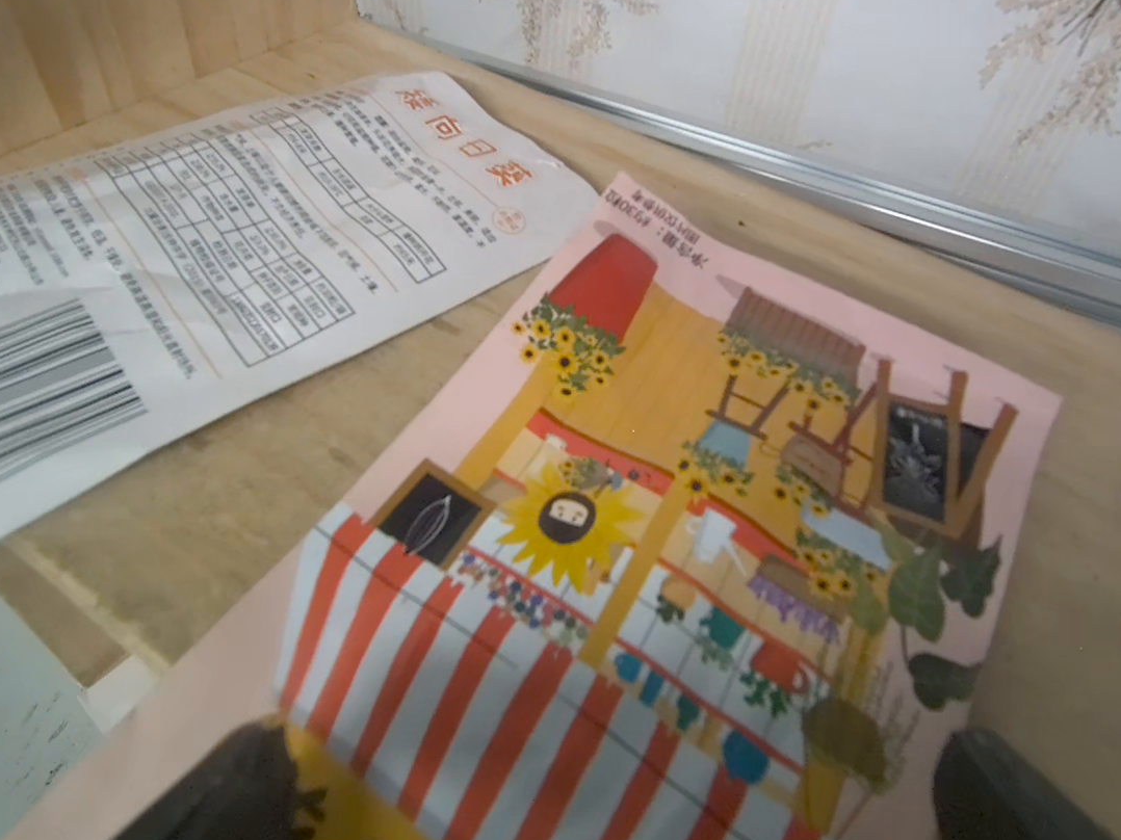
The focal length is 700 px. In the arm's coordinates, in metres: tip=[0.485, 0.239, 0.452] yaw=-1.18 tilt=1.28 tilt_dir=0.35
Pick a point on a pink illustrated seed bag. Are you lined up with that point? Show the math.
Pink illustrated seed bag: at (675, 525)
Spot straight below the gripper: (594, 797)
Gap right in the image ≈ 0.017 m
Gap up in the image ≈ 0.048 m
Image right, in the arm's axes = (cos(yaw), sin(yaw)) = (cos(-1.18), sin(-1.18)) = (0.381, -0.925)
Image up, in the arm's axes = (-sin(yaw), cos(yaw)) = (0.925, 0.381)
Move = gap right * image right + gap up * image up = 0.017 * (0.381, -0.925) + 0.048 * (0.925, 0.381) = (0.051, 0.003) m
Target = tip + move = (0.485, 0.239) + (0.051, 0.003) = (0.536, 0.242) m
Distance to move = sqrt(0.051^2 + 0.003^2) = 0.051 m
Lined up (within 0.02 m)? 0.051 >= 0.02, so no
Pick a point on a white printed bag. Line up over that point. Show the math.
White printed bag: at (157, 297)
Spot straight below the gripper: (594, 797)
Gap right in the image ≈ -0.103 m
Gap up in the image ≈ 0.092 m
Image right, in the arm's axes = (cos(yaw), sin(yaw)) = (cos(-1.18), sin(-1.18)) = (0.381, -0.925)
Image up, in the arm's axes = (-sin(yaw), cos(yaw)) = (0.925, 0.381)
Move = gap right * image right + gap up * image up = -0.103 * (0.381, -0.925) + 0.092 * (0.925, 0.381) = (0.046, 0.130) m
Target = tip + move = (0.485, 0.239) + (0.046, 0.130) = (0.531, 0.369) m
Distance to move = sqrt(0.046^2 + 0.130^2) = 0.138 m
Lined up already (within 0.02 m)? 0.138 >= 0.02, so no
